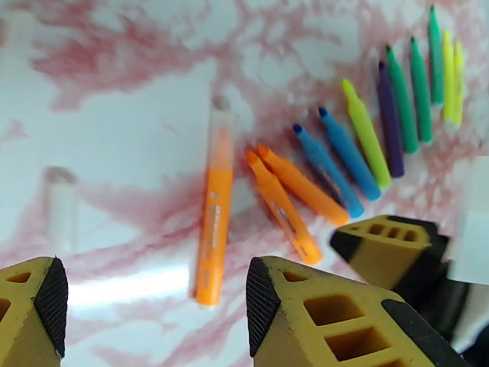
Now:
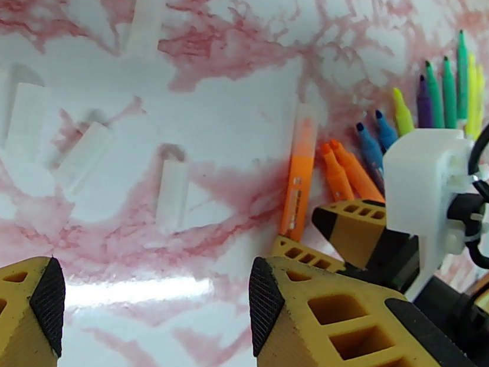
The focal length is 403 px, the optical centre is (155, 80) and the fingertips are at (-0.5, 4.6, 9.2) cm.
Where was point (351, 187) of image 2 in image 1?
[290, 196]
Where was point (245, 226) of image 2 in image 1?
[157, 246]
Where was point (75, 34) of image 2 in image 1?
out of view
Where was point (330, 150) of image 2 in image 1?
[257, 158]
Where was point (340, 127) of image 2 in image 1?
[271, 130]
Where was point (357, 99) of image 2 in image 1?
[294, 97]
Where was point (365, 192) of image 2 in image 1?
[310, 198]
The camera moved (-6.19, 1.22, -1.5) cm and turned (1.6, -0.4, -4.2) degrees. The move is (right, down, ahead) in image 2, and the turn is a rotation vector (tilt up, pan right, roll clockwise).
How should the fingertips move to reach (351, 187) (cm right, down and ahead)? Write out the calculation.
Match in image 1: (290, 196)
Lens distortion: too large to triangulate
Depth by eye: about 27.6 cm
Right of the camera: about 15.3 cm
Down from the camera: about 8.4 cm
Offset = (right, down, depth) - fingertips = (15.3, 8.4, 27.6) - (-0.5, 4.6, 9.2) = (15.8, 3.8, 18.4) cm
If I closed now, would that point be between the fingertips? no
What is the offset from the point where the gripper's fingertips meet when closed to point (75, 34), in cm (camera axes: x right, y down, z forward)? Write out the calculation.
Match in image 1: out of view, so can't triangulate
Depth by eye: about 19.7 cm
Right of the camera = (x - centre x) * depth / focal length = (75 - 155) * 19.7 / 403 = -3.9 cm
Down from the camera = (y - centre y) * depth / focal length = (34 - 80) * 19.7 / 403 = -2.2 cm
Offset = (right, down, depth) - fingertips = (-3.9, -2.2, 19.7) - (-0.5, 4.6, 9.2) = (-3.4, -6.8, 10.5) cm
If I closed now, would that point be between the fingertips? no
